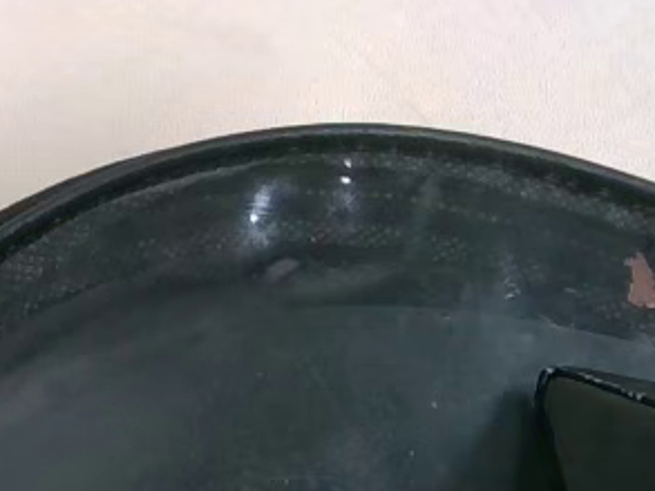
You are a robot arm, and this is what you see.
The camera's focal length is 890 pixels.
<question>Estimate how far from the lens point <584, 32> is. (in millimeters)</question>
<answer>169 mm</answer>
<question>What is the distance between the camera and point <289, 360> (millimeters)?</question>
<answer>108 mm</answer>
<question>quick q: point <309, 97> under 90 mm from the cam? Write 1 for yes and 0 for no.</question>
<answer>0</answer>
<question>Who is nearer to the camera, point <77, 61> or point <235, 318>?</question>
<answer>point <235, 318></answer>
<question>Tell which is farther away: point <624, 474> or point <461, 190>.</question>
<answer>point <461, 190></answer>
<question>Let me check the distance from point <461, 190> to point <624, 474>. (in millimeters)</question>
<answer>46 mm</answer>
